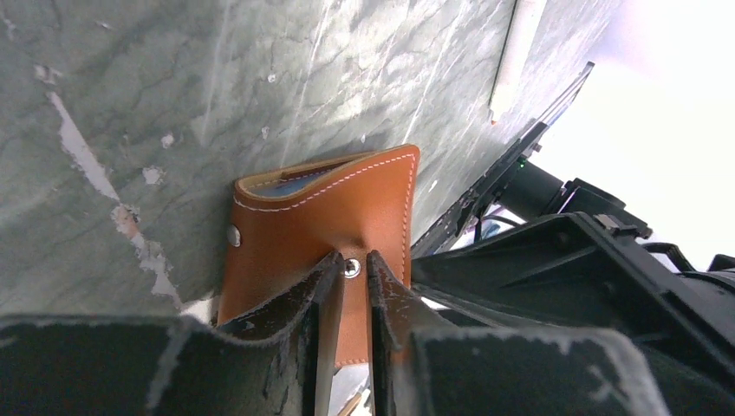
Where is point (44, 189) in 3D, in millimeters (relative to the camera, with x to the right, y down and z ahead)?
(-57, -4, 66)

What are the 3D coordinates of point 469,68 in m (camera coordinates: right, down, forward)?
(0.052, -0.072, 0.189)

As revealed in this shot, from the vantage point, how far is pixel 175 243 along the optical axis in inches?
3.90

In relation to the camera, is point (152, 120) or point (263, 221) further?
point (263, 221)

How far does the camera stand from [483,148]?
1.042 ft

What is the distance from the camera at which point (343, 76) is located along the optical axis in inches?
4.49

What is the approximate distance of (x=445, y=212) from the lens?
35.2 cm

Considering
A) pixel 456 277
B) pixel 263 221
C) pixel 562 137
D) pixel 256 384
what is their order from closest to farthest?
pixel 256 384 → pixel 263 221 → pixel 456 277 → pixel 562 137

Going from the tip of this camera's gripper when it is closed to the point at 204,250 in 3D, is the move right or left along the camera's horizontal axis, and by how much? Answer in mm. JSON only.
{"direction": "left", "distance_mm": 42}

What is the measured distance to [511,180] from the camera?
43.2 centimetres

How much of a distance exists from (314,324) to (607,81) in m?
0.679

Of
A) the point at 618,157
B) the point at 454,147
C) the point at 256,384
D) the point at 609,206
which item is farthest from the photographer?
the point at 618,157

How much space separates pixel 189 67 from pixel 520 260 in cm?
14.8

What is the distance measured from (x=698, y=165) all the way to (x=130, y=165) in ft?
2.444

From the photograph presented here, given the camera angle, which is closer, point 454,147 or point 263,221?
point 263,221

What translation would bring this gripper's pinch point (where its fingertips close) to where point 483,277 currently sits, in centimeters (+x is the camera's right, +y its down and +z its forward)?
(5.6, 1.1, 1.1)

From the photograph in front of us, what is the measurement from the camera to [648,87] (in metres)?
0.557

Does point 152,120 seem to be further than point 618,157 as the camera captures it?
No

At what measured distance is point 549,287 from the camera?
6.11 inches

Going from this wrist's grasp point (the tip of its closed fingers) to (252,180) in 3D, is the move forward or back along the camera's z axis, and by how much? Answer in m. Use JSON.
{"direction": "back", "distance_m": 0.043}

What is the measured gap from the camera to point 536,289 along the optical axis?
154mm

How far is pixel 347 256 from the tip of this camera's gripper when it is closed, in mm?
7

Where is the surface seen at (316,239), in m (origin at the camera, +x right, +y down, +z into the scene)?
(-0.017, 0.010, 0.128)

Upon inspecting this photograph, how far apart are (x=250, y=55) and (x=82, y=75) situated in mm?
33

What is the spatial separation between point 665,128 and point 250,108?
0.691m

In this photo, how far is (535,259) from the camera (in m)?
0.166

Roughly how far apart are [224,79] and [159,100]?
0.015 metres
